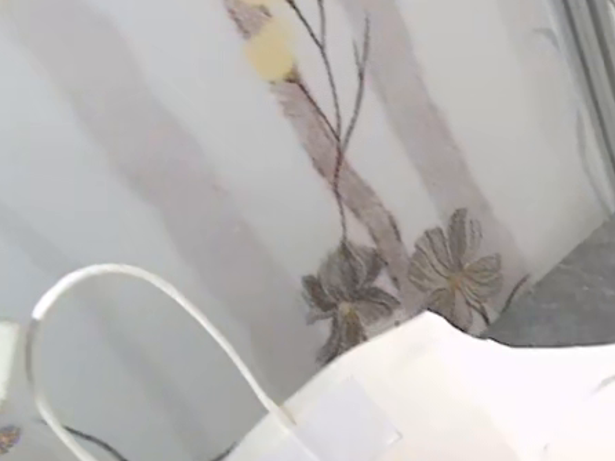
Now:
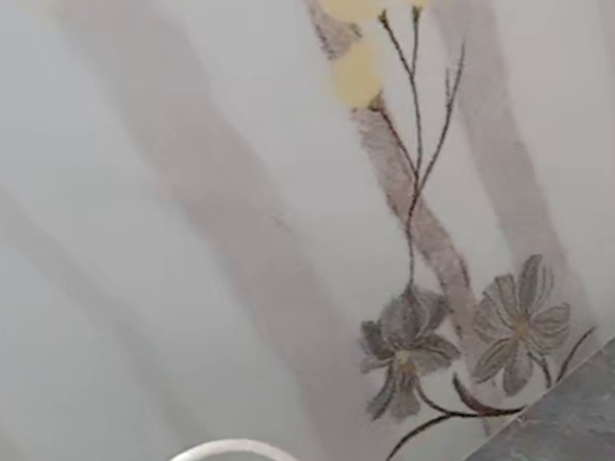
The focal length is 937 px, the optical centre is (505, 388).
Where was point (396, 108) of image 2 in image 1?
[311, 79]
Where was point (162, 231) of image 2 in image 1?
[109, 199]
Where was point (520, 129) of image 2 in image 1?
[430, 92]
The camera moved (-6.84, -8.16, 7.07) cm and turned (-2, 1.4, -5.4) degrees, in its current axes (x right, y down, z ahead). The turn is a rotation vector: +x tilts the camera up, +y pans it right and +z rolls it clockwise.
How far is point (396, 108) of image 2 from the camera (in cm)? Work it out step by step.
Match in image 1: (311, 79)
Lens distortion: small, but non-square pixels can throw off triangulation
Estimated depth: about 62.0 cm
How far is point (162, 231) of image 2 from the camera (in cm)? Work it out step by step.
Match in image 1: (109, 199)
Lens distortion: small, but non-square pixels can throw off triangulation
Estimated depth: about 55.9 cm
